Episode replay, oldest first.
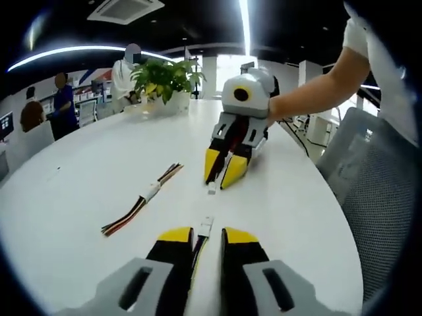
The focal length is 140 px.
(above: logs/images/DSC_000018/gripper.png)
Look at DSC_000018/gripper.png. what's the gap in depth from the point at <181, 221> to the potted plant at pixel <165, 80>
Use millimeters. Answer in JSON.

{"result_mm": 394}

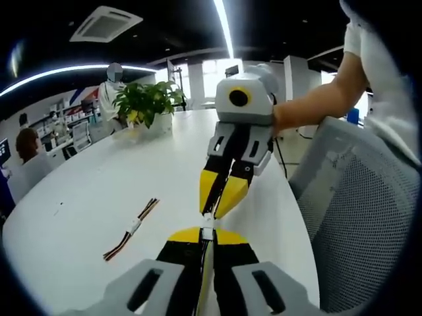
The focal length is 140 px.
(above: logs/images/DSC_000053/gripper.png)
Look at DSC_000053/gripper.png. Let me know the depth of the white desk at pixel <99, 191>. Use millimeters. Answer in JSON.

{"result_mm": 287}

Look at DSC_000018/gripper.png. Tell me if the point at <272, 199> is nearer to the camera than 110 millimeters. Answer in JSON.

{"result": false}

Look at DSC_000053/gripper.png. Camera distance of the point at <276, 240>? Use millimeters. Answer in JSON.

{"result_mm": 161}

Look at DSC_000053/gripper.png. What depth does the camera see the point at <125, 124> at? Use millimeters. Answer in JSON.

{"result_mm": 1228}

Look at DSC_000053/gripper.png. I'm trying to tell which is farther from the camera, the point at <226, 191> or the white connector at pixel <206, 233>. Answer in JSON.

{"result": "point at <226, 191>"}

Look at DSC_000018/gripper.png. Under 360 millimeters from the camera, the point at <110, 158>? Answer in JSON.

{"result": true}

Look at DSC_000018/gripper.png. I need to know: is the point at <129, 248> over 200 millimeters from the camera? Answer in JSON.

{"result": false}

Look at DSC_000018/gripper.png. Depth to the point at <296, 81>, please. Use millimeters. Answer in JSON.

{"result_mm": 3787}

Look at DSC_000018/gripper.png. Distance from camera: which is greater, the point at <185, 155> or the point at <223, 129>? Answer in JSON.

{"result": "point at <185, 155>"}

